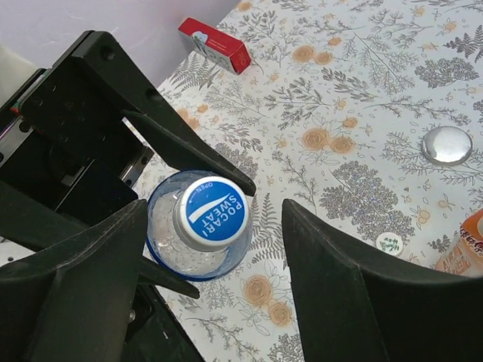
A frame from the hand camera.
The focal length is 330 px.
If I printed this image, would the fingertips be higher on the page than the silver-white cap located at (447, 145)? no
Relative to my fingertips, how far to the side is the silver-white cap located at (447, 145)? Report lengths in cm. right by 28.9
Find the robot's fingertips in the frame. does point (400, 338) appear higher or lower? lower
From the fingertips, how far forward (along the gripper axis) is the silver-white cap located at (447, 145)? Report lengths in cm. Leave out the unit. 20.0
